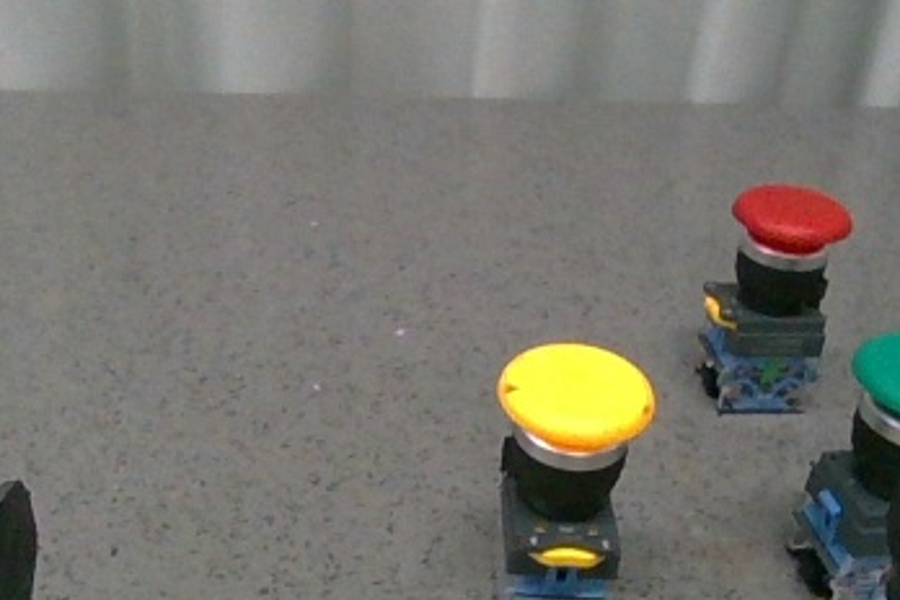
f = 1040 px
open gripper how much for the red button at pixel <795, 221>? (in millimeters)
38 mm.
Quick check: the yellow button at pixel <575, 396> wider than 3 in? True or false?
False.
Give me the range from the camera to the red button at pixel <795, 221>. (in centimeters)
34.0 cm.
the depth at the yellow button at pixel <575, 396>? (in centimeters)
25.5 cm.
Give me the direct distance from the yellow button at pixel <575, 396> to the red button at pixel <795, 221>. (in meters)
0.134 m.
